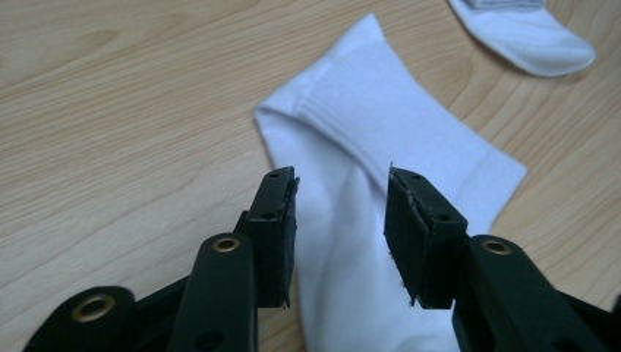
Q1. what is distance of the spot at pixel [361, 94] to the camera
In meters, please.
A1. about 0.165 meters

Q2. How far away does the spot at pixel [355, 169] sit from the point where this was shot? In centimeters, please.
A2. about 14.9 centimeters

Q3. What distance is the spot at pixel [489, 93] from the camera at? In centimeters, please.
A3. about 19.3 centimeters

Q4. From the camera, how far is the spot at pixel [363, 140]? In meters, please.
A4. about 0.154 meters

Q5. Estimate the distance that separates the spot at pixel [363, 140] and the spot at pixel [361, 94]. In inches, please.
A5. about 1.1 inches

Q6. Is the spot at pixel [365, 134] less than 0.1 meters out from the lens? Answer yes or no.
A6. no

